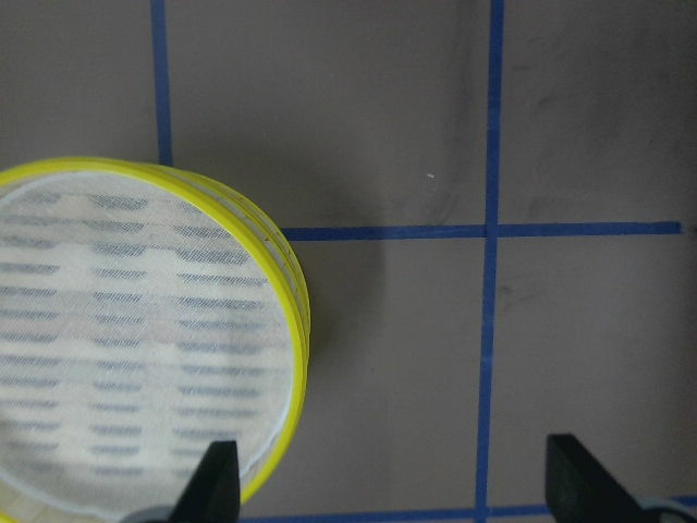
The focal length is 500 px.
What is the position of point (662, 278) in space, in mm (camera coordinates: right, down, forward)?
(247, 16, 402)

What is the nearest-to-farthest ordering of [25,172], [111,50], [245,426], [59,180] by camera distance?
1. [25,172]
2. [59,180]
3. [245,426]
4. [111,50]

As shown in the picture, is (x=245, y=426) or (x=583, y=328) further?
(x=583, y=328)

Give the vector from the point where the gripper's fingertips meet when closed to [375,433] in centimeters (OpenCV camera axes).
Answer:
(0.6, 8.2, 24.8)

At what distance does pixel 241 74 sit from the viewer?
1.189 feet

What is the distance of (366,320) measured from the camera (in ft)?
1.292

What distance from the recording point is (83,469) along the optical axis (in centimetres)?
30.4

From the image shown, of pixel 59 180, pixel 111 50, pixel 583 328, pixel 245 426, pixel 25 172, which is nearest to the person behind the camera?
pixel 25 172

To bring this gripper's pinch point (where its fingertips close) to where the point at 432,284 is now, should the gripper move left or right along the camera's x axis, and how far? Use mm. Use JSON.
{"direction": "right", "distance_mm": 50}

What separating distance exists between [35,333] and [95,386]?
0.046 m

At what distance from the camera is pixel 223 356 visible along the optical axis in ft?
0.993

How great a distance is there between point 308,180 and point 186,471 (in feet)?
0.697

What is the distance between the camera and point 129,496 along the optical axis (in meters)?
0.307

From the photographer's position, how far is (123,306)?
0.970ft

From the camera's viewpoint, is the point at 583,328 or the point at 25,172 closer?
the point at 25,172

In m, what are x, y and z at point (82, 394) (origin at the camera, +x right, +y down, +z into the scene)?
(-0.163, 0.082, 0.300)

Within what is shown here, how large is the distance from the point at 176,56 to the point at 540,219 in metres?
0.296

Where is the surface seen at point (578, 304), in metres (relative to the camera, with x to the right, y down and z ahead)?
(0.179, 0.037, 0.402)

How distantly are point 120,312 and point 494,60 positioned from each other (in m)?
0.309

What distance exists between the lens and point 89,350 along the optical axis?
29.8 cm

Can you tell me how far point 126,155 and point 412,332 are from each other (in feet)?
0.827

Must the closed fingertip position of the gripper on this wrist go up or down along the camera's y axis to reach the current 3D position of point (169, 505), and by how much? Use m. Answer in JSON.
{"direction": "down", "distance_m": 0.092}

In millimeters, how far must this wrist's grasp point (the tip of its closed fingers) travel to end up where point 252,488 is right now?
155

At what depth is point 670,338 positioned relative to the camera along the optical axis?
410 mm

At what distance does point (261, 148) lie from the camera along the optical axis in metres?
0.371

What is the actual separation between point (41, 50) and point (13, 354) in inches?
8.36

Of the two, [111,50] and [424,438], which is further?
[424,438]
